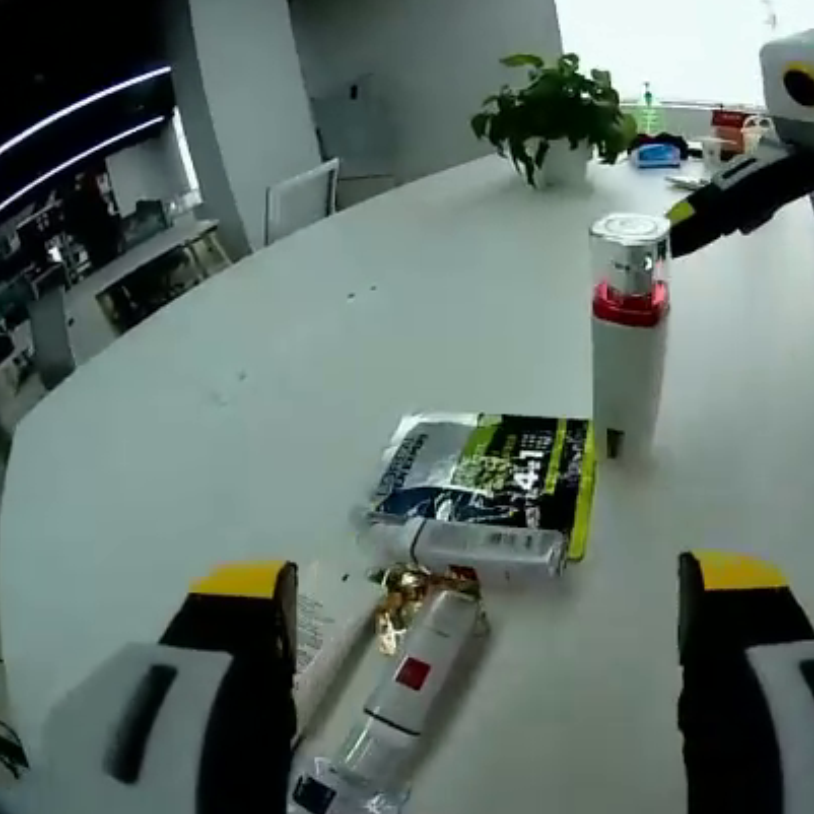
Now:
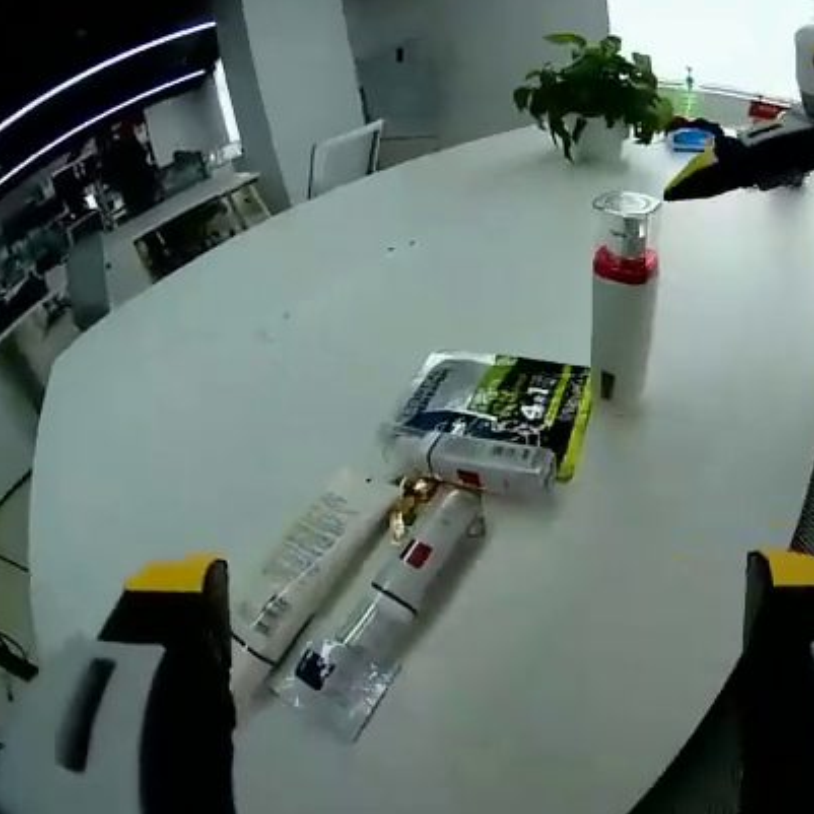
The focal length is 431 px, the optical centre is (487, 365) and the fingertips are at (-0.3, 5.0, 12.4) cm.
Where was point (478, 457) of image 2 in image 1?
[471, 548]
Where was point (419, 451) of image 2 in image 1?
[400, 542]
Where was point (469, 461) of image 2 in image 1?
[462, 554]
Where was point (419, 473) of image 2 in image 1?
[403, 567]
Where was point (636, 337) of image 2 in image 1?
[646, 388]
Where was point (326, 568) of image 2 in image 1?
[308, 687]
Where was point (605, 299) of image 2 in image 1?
[608, 344]
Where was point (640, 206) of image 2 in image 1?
[646, 229]
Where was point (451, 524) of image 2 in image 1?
[448, 635]
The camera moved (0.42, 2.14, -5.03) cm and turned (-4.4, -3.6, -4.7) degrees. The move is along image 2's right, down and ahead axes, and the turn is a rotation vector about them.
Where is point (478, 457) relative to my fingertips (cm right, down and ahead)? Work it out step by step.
Match in image 1: (471, 548)
Lens distortion: too large to triangulate
Depth: about 27.3 cm
Right of the camera: about -0.6 cm
Down from the camera: about 6.0 cm
Offset = (right, down, depth) - fingertips = (-0.6, 6.0, 27.3) - (-0.3, 5.0, 12.4) = (-0.3, 1.0, 14.9) cm
Between the fingers? no
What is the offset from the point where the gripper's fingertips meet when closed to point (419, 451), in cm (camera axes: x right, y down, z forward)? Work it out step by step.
Match in image 1: (400, 542)
Lens distortion: too large to triangulate
Depth: about 29.1 cm
Right of the camera: about -4.7 cm
Down from the camera: about 6.0 cm
Offset = (right, down, depth) - fingertips = (-4.7, 6.0, 29.1) - (-0.3, 5.0, 12.4) = (-4.4, 1.0, 16.7) cm
Between the fingers? no
